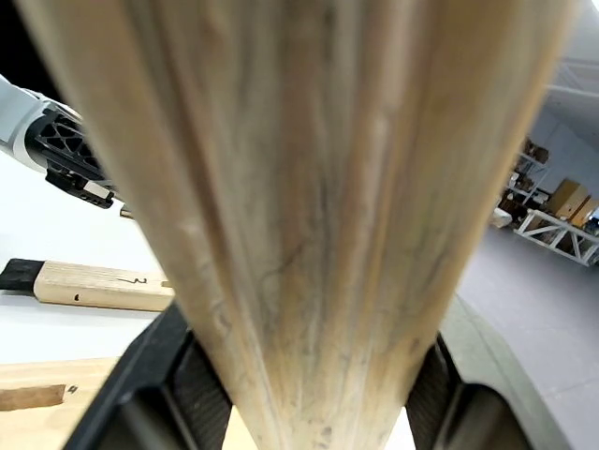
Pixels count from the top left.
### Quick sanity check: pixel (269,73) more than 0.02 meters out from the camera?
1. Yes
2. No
1. Yes

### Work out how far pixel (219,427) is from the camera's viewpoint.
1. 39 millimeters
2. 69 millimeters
2. 69 millimeters

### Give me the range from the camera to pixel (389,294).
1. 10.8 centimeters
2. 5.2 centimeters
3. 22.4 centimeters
2. 5.2 centimeters

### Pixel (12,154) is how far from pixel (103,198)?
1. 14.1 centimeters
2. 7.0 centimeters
2. 7.0 centimeters

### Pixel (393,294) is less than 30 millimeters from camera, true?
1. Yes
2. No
2. No

